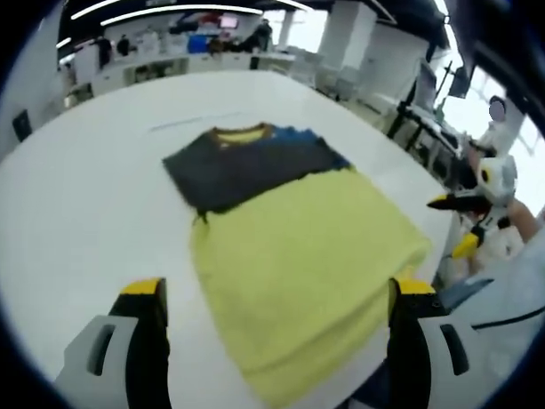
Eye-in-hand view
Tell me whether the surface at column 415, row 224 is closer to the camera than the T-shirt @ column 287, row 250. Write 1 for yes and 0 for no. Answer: 0
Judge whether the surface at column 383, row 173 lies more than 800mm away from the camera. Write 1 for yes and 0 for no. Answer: 0
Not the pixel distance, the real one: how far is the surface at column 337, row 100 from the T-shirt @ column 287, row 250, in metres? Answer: ~3.598m
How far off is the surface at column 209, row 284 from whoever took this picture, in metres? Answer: ~0.177m
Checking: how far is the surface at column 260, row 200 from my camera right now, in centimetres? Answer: ~26.7cm
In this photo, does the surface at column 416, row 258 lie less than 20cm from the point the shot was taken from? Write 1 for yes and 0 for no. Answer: 0
